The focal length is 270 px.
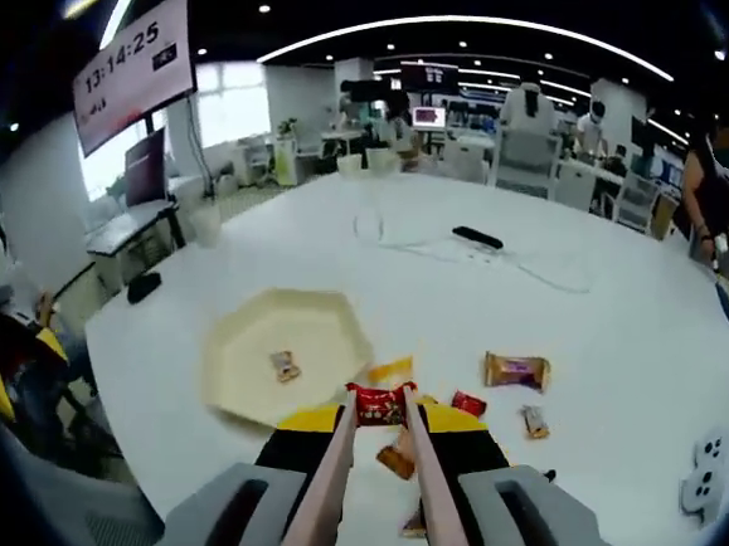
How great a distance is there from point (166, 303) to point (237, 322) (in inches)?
8.72

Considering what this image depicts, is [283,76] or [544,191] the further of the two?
[283,76]

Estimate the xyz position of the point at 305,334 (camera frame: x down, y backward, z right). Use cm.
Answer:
(7.8, -33.3, -7.7)

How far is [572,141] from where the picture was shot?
205.1 centimetres

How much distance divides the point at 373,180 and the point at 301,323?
754mm

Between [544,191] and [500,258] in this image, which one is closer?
[500,258]

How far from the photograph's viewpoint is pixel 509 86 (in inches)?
167.91

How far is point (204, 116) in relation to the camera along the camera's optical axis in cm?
348.1

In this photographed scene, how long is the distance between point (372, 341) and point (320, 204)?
1.799 ft

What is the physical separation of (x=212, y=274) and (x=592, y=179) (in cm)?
290.7

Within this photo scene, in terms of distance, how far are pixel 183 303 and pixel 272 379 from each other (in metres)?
0.274

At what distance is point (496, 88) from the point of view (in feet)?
14.559

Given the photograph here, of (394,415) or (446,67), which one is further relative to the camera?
(446,67)

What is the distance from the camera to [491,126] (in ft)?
15.632

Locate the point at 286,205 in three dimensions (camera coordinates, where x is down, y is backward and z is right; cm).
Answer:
(-21.1, -79.3, -24.5)

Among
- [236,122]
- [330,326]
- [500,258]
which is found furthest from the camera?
[236,122]

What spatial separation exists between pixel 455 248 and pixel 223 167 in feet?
16.203

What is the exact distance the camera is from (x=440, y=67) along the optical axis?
2051 mm

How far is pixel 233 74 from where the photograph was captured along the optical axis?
11.562 ft

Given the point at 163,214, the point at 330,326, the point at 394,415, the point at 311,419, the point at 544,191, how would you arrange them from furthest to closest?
the point at 544,191 → the point at 163,214 → the point at 330,326 → the point at 394,415 → the point at 311,419

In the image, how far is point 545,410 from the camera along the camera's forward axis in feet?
0.694

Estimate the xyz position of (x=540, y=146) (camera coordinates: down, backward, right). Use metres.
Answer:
(-0.822, -1.282, 1.099)

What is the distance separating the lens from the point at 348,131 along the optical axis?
3642 millimetres
